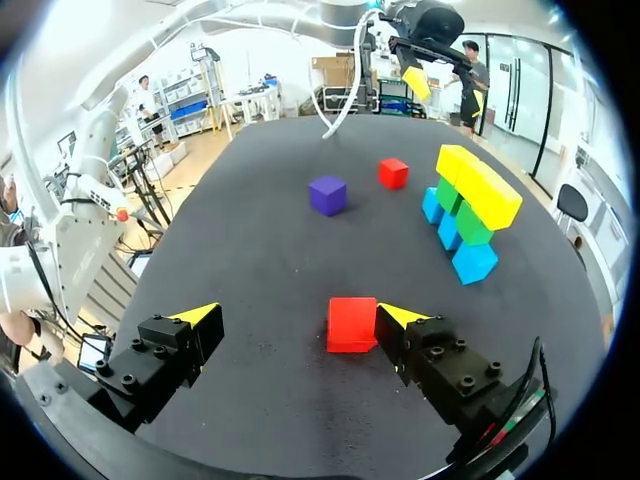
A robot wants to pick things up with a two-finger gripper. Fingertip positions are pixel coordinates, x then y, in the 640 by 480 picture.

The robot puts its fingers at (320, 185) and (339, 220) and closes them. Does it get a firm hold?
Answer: Yes

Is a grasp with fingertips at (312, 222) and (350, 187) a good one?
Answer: Yes

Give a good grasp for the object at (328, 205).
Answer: [[305, 191], [347, 216]]

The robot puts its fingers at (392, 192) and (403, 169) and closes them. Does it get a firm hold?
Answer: Yes

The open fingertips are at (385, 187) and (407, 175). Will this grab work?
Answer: Yes

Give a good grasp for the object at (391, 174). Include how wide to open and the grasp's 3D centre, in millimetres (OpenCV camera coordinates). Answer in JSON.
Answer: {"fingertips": [[371, 183], [413, 175]], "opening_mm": 73, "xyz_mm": [118, -73, 264]}

